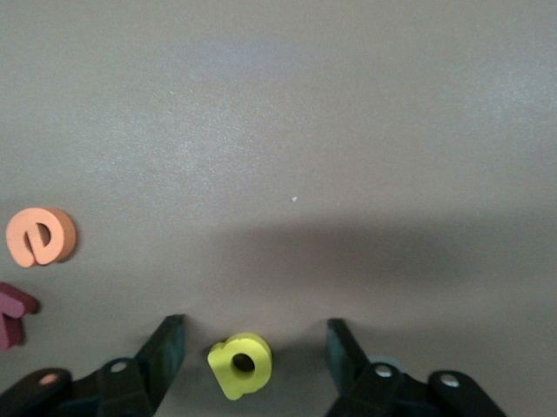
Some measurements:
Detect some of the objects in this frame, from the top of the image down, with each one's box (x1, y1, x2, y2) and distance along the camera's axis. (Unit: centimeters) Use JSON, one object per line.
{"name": "orange foam letter", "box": [6, 208, 77, 268], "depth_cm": 14.3}
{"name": "yellow foam letter", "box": [207, 333, 272, 400], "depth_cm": 14.4}

